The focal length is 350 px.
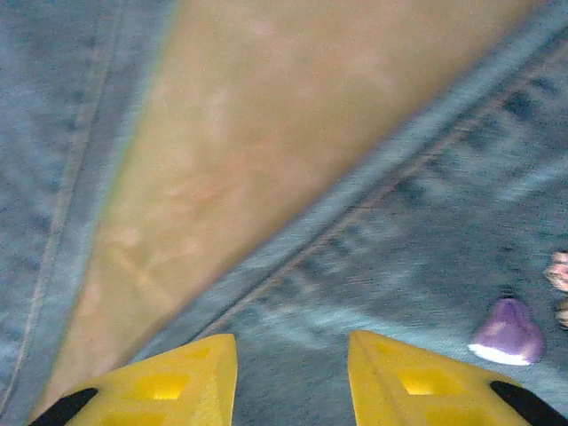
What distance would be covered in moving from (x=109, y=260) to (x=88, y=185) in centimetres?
3.8

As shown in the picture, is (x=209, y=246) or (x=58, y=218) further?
(x=58, y=218)

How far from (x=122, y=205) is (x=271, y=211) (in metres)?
0.072

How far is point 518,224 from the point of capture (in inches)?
4.57

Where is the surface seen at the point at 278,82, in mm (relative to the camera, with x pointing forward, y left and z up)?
(128, 3, 49)

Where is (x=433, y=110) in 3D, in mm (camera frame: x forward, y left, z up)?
(116, -50, 35)

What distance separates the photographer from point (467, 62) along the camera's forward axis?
110 mm

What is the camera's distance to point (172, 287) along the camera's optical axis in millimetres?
161

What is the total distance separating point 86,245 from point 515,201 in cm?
18.5

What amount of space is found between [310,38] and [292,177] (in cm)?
5.0

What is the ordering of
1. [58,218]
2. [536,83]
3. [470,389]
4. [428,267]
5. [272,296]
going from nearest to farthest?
1. [470,389]
2. [536,83]
3. [428,267]
4. [272,296]
5. [58,218]

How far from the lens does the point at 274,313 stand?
0.491ft

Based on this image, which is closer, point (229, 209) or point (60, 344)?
point (229, 209)

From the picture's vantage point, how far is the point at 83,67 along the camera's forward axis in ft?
0.486

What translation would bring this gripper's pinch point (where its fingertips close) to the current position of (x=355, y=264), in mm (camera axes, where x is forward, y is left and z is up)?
(42, -25, 17)

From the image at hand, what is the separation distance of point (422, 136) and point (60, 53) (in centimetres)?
15.5

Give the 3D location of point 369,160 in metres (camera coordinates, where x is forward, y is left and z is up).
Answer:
(0.125, -0.030, 0.019)

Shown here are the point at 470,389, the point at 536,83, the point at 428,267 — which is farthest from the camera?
the point at 428,267

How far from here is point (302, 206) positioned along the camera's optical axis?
13.6cm

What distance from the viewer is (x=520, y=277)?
12.0 centimetres

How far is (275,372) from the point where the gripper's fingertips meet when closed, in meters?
0.073

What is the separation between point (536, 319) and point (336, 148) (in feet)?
0.302

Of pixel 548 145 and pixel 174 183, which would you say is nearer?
pixel 548 145

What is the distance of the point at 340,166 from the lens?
128 millimetres

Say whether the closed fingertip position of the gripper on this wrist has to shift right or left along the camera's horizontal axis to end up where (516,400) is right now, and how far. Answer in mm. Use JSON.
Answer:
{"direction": "right", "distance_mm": 37}

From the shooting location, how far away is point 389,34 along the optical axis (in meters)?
0.114

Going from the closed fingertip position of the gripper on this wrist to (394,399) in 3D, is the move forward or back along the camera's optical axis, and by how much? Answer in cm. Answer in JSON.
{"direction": "back", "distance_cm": 3.4}
